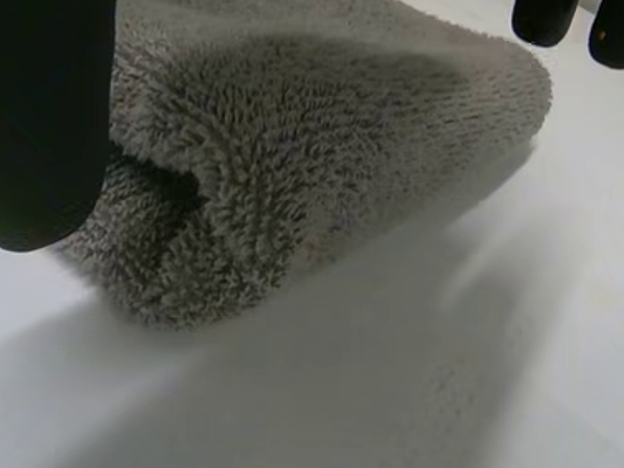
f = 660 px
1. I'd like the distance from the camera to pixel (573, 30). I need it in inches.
21.6 inches
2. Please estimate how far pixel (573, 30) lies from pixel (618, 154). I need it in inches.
7.3 inches
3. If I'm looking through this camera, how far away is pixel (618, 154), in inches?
16.4 inches
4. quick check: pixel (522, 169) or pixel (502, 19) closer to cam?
pixel (522, 169)
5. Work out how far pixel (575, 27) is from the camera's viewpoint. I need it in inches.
22.0 inches
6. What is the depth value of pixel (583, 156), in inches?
16.0 inches
